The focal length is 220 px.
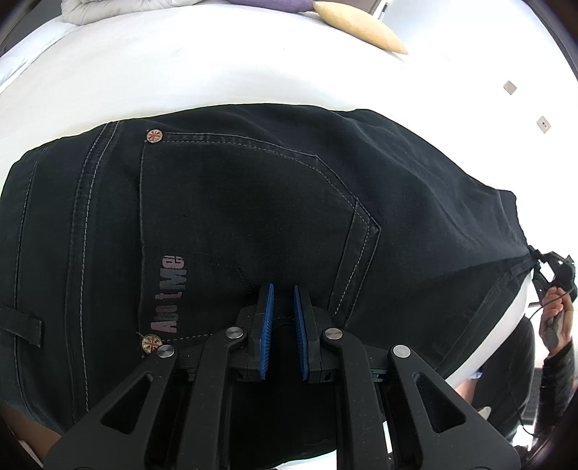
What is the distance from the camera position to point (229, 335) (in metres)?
0.078

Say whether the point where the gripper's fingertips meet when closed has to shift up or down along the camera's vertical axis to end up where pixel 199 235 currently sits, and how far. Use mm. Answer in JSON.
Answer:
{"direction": "up", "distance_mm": 32}

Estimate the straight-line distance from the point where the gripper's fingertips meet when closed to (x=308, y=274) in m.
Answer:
0.026

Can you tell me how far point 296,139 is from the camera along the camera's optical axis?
0.608ft

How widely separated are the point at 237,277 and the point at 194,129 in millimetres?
116

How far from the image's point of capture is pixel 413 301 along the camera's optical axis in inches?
6.42

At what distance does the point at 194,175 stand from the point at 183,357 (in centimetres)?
11.1

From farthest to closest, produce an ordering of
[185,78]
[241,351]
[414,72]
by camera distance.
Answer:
[414,72]
[185,78]
[241,351]

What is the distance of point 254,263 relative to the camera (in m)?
0.139

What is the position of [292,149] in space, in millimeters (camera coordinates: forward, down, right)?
(177, -70, 8)

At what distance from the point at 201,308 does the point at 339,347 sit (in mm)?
83

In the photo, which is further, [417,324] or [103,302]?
[417,324]

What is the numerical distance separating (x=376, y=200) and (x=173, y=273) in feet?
0.554

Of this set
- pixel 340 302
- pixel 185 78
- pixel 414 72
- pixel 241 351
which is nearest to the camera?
pixel 241 351

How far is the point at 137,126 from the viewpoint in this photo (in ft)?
0.429

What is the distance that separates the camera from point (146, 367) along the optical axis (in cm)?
5.5

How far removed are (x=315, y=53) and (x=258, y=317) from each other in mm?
472

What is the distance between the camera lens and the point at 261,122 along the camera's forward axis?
18.2 cm

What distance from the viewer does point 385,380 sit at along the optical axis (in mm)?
62

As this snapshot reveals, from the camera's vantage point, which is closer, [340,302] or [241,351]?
[241,351]

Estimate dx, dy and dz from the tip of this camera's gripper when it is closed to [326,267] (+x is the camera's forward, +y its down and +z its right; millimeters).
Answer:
(23, -10, 31)

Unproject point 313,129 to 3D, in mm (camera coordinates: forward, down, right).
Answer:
(193, -97, 29)

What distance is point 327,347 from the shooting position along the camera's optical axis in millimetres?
74

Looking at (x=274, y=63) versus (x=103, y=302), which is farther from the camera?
(x=274, y=63)

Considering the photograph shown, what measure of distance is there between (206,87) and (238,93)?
0.043m

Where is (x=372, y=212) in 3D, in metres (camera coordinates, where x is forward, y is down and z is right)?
(0.178, -0.017, 0.077)

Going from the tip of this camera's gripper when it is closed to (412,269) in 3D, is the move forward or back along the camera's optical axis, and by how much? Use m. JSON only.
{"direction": "forward", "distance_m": 0.039}
